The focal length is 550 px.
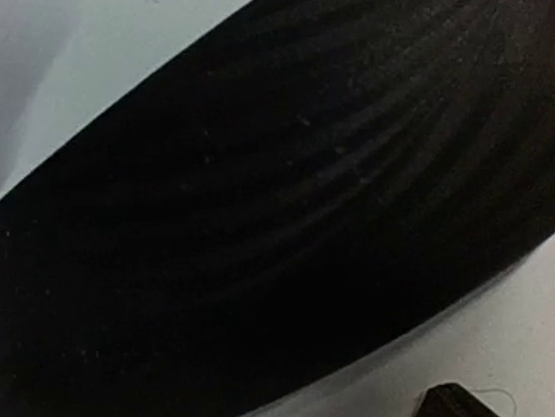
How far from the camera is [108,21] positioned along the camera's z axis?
5.33 inches

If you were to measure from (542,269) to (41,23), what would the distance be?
145 mm

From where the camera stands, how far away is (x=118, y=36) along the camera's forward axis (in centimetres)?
13.4

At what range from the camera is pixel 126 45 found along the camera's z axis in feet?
0.44

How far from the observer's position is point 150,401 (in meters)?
0.10

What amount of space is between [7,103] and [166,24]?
0.190 feet

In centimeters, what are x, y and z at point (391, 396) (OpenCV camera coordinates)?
(2.5, 4.0, 11.2)

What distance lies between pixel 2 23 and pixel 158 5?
59mm

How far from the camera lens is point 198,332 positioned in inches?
3.84

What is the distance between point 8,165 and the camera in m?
0.15

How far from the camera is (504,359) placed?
4.12 inches

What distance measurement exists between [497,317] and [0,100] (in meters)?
0.15

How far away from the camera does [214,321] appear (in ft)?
0.32

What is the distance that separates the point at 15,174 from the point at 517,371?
0.456 ft

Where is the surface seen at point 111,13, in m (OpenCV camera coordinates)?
(-0.044, -0.052, 0.135)

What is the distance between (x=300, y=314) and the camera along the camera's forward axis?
3.72 inches

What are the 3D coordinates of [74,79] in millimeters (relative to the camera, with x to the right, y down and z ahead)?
(-55, -35, 139)
